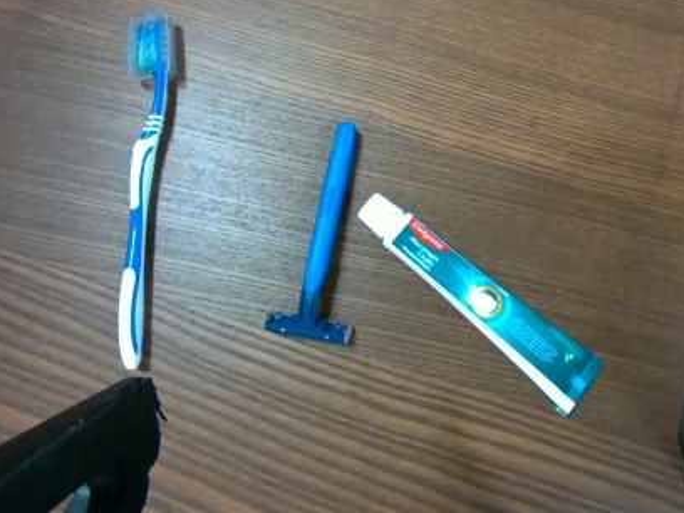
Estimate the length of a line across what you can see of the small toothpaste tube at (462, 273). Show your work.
True size ≈ 14.2 cm
Endpoints: (380, 195), (586, 391)
Size in pixels = √((586 - 380)² + (391 - 195)²) = 284 px
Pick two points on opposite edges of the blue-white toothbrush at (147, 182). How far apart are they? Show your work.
True size ≈ 18.0 cm
Endpoints: (143, 346), (152, 13)
Size in pixels = √((152 - 143)² + (346 - 13)²) = 333 px
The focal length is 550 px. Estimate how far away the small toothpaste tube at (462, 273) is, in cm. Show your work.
Distance from the camera = focal length · true size / size in pixels = 550 · 14.2 / 284 = 27.5 cm
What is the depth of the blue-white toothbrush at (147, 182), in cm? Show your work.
Distance from the camera = focal length · true size / size in pixels = 550 · 18.0 / 333 = 29.7 cm
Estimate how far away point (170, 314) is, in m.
0.277
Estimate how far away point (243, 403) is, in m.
0.270
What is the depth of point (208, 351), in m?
0.274
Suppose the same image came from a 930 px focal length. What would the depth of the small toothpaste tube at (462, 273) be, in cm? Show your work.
Distance from the camera = focal length · true size / size in pixels = 930 · 14.2 / 284 = 46.5 cm
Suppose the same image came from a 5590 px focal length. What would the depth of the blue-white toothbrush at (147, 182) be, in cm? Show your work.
Distance from the camera = focal length · true size / size in pixels = 5590 · 18.0 / 333 = 302.2 cm
